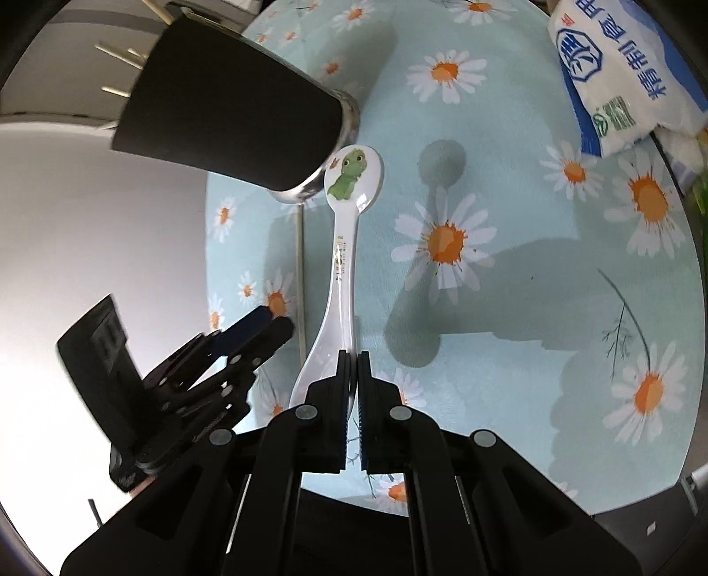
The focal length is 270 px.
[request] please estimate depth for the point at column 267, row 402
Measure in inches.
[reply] 9.8
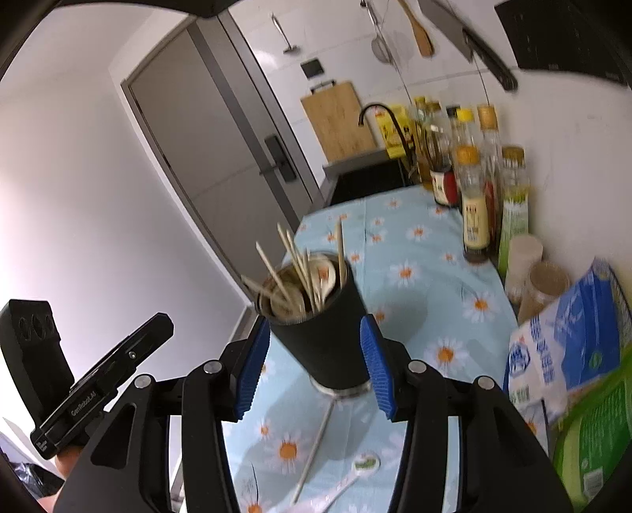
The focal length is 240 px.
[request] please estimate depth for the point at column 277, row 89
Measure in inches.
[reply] 37.9
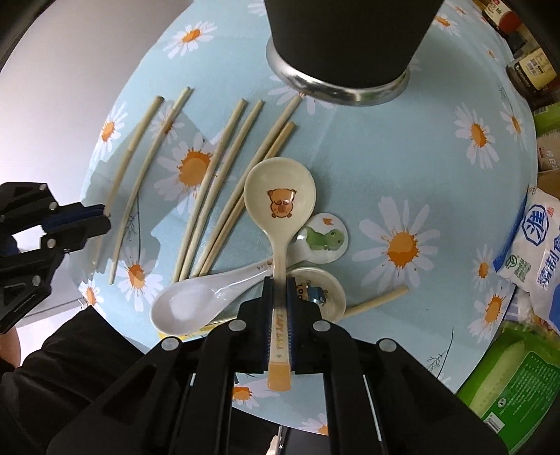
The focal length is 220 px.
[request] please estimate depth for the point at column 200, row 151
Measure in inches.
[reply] 5.6
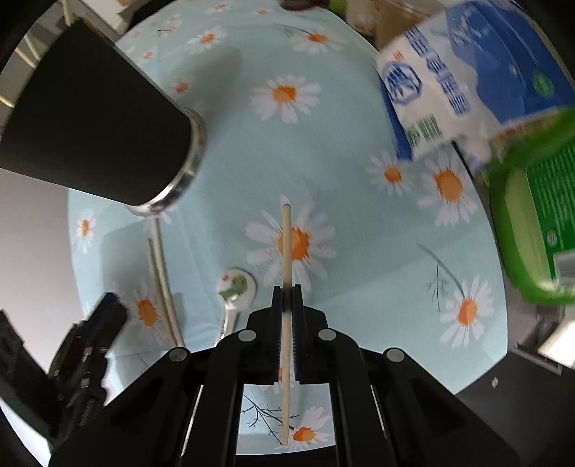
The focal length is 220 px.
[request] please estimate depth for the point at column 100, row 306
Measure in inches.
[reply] 5.2
